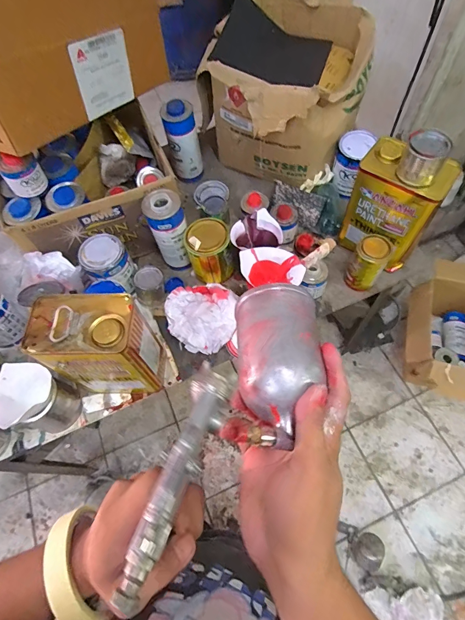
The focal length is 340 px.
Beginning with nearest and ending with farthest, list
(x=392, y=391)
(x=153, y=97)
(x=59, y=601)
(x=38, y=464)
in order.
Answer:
1. (x=59, y=601)
2. (x=153, y=97)
3. (x=38, y=464)
4. (x=392, y=391)

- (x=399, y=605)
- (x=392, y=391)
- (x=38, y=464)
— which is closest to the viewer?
(x=38, y=464)

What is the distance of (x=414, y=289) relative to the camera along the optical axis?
1444 millimetres

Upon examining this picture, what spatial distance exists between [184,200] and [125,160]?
192mm

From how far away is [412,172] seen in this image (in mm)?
636

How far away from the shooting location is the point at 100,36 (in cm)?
68.6

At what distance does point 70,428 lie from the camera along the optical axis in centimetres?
72.0

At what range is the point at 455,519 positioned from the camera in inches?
47.83

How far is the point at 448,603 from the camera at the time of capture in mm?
1096

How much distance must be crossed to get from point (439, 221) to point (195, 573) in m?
1.82

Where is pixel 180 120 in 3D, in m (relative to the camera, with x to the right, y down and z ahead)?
(-0.134, -0.485, 0.881)

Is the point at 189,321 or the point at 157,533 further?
the point at 189,321

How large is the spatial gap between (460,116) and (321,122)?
772 millimetres

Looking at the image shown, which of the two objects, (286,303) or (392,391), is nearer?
(286,303)

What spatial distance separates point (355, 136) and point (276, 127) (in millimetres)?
216

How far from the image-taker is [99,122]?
2.781 ft

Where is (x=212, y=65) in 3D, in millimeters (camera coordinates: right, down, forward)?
(-47, -575, 812)

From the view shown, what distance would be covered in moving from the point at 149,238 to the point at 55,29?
0.43 m

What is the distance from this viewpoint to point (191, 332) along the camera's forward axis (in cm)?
78.1

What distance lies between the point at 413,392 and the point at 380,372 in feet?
0.52

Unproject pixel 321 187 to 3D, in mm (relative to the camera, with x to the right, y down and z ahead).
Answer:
(242, -336, 942)

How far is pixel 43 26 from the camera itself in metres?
0.58

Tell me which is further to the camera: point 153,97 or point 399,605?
point 399,605
